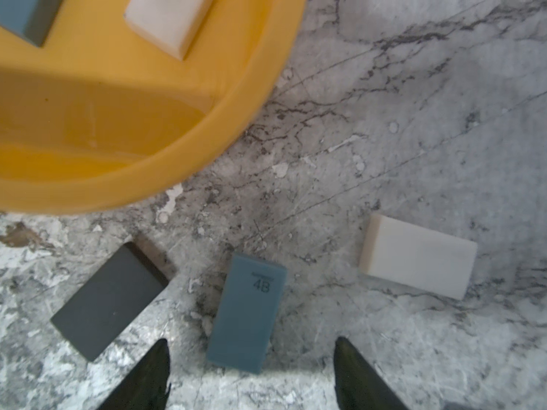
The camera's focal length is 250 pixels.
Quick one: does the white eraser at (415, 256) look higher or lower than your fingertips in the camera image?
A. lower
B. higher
B
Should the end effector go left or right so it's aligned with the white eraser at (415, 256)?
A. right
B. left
A
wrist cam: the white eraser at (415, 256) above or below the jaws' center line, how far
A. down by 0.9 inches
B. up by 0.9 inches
B
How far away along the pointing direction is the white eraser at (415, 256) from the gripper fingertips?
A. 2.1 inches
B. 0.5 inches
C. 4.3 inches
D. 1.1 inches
D
